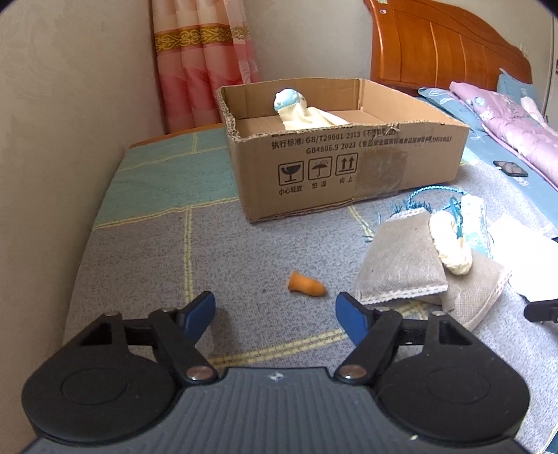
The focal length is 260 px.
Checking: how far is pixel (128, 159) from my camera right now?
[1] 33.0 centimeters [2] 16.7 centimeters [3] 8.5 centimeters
[1]
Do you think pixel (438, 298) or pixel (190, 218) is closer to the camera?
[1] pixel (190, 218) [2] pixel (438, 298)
[2]
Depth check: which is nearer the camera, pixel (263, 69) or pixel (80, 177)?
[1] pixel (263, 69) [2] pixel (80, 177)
[2]
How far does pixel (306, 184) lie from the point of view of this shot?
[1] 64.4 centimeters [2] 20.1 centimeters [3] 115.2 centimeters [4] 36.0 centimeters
[2]
